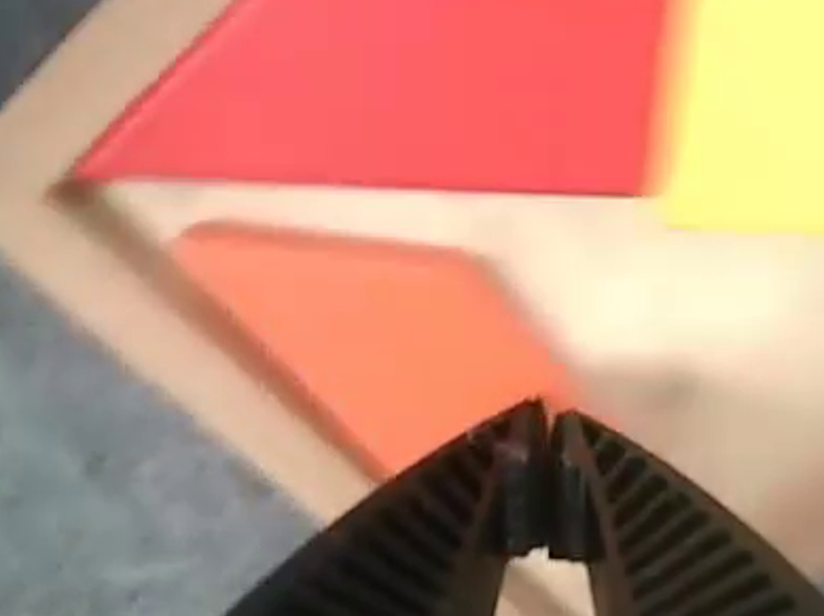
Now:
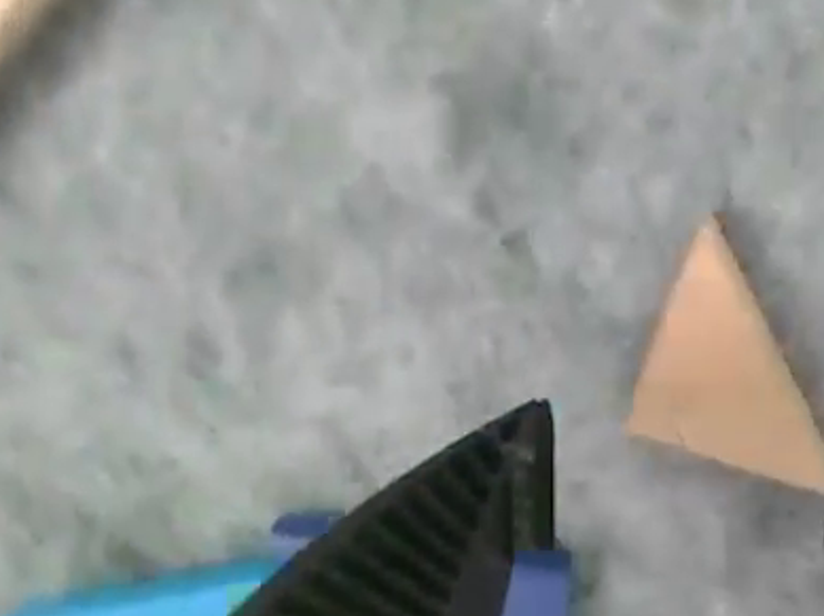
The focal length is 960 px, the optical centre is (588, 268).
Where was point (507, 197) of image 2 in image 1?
out of view
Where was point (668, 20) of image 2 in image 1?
out of view
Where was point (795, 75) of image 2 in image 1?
out of view
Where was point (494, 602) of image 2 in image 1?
on the gripper
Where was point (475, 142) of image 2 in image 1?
out of view
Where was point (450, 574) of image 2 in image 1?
on the gripper
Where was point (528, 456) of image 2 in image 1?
on the gripper
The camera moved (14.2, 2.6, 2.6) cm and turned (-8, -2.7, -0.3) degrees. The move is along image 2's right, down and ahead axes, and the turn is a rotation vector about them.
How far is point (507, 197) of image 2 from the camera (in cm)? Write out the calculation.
In image 1: out of view, so can't triangulate
Depth by eye ≈ 13.3 cm
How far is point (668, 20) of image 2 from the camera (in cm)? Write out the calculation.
In image 1: out of view, so can't triangulate
Depth by eye ≈ 12.2 cm
